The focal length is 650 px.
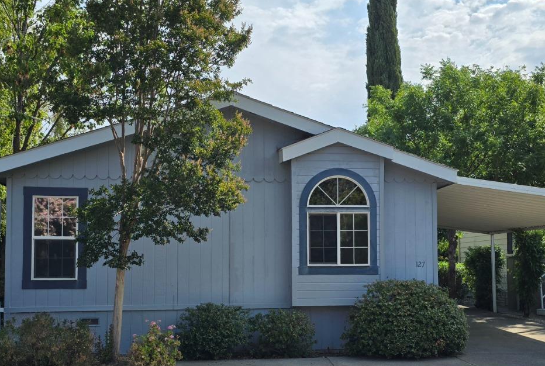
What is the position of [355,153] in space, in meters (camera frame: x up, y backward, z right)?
(0.56, -12.41, 1.59)

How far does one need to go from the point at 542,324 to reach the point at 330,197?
8254 mm

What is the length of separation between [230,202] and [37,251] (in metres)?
4.16

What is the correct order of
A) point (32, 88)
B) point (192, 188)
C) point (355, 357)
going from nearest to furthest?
point (192, 188) → point (355, 357) → point (32, 88)

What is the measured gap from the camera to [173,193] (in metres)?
9.44

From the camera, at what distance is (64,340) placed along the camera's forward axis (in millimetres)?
9994

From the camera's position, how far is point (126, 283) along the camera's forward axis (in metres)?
11.9

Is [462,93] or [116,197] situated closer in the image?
[116,197]

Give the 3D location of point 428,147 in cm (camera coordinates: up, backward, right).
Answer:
(112, -2051, 492)

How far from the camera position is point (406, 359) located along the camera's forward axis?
11.2m

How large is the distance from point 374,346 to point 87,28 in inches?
284

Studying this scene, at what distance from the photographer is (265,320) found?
38.2 ft

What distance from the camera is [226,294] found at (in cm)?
1227

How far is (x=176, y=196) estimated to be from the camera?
945 centimetres

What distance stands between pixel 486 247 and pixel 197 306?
48.7 feet

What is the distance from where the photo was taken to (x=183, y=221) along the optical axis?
9761 mm

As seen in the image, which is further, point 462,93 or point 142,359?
point 462,93

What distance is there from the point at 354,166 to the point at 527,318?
30.5ft

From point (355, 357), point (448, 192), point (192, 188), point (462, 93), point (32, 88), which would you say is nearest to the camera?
point (192, 188)

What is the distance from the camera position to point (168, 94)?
33.2 ft

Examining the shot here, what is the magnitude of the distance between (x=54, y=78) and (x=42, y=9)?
3682 mm

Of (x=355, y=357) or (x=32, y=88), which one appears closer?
(x=355, y=357)

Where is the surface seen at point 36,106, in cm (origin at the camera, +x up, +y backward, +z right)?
(197, -1680, -610)
